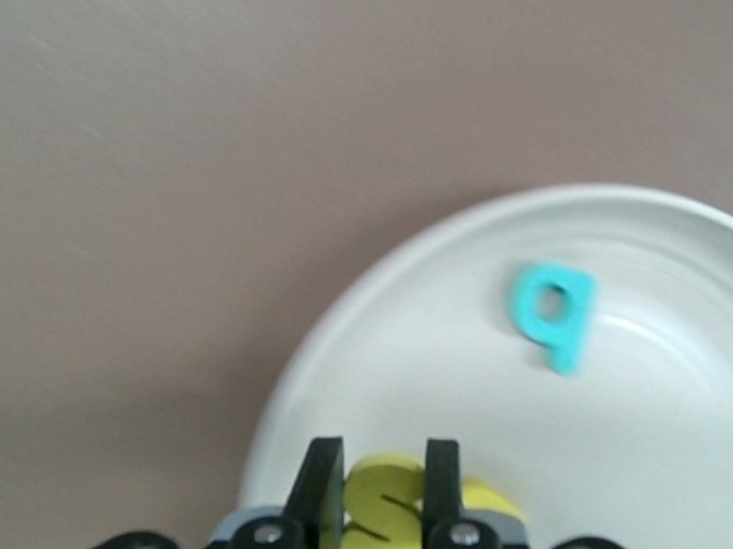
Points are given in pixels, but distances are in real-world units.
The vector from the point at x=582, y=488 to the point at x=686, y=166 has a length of 109 mm.
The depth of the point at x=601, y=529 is 224 mm.
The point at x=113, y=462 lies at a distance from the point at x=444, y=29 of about 160 mm.
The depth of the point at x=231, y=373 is 213 mm.
